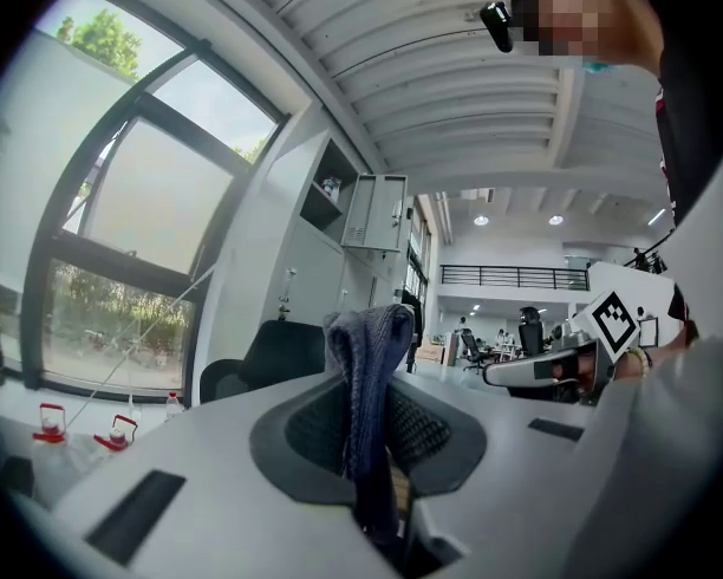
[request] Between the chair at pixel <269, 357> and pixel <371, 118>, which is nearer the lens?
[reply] The chair at pixel <269, 357>, I think.
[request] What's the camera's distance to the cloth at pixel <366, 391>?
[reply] Roughly 8.2 cm from the viewpoint.
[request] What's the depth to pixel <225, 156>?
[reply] Roughly 80.9 cm.
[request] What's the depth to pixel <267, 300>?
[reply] About 48.4 cm from the camera.
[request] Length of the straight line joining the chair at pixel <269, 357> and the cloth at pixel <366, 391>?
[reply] Close to 42.6 cm.
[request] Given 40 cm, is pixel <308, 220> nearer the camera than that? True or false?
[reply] false
